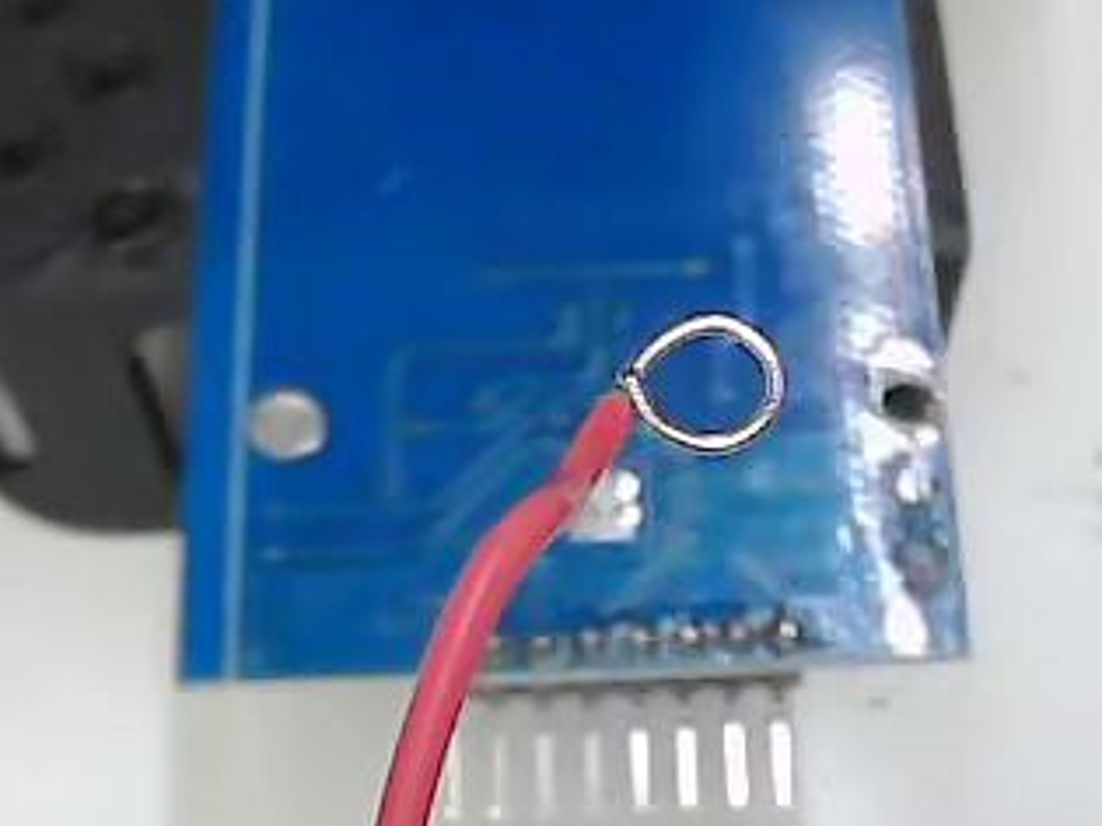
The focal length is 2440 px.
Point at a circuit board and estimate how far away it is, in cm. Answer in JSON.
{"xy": [557, 89], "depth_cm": 28.6}
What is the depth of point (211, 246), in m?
0.278
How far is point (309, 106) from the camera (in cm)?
28.6
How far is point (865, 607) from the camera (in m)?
0.256
